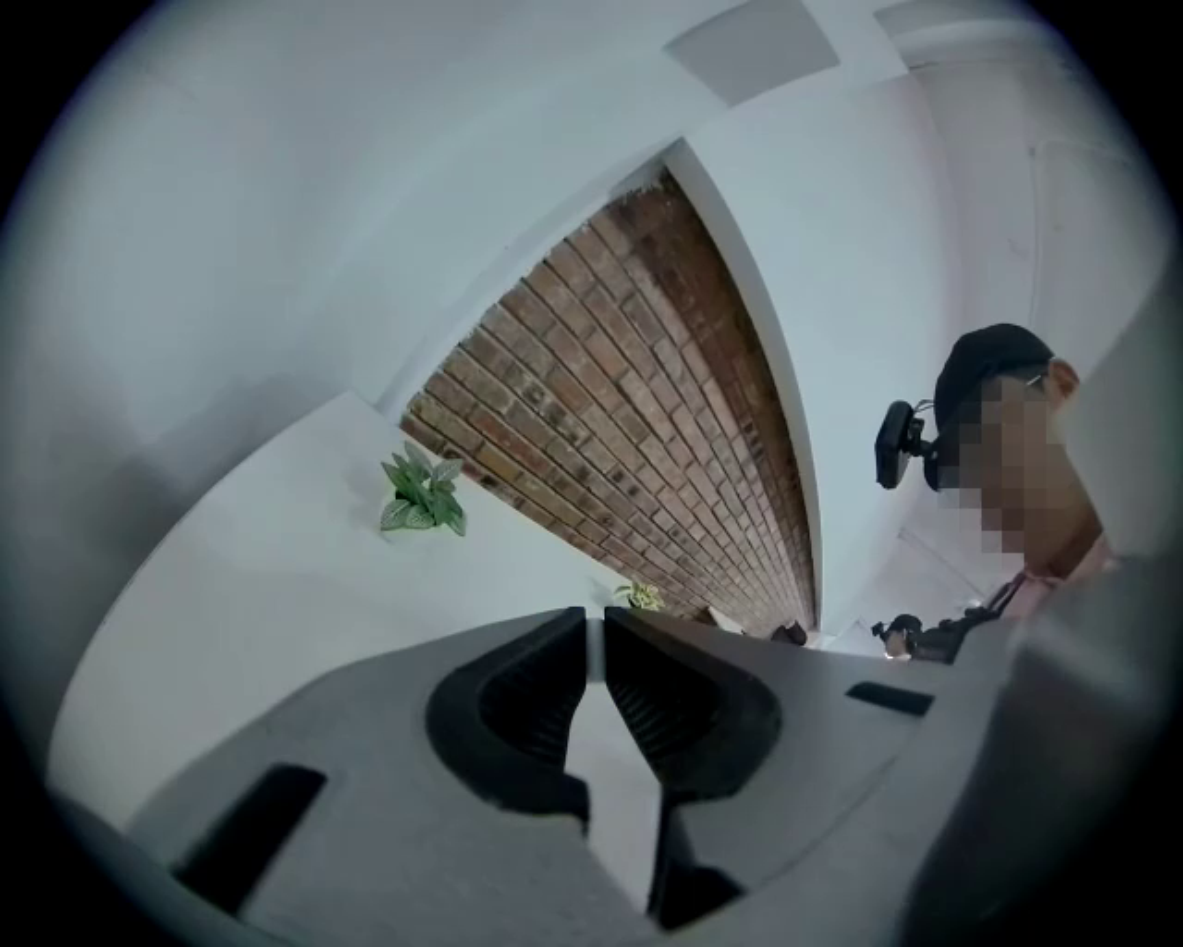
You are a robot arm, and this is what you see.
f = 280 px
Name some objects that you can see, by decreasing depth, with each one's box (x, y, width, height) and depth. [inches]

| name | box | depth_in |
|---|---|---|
| green potted plant | [614, 581, 50, 29] | 18.1 |
| green potted plant | [379, 442, 87, 94] | 8.1 |

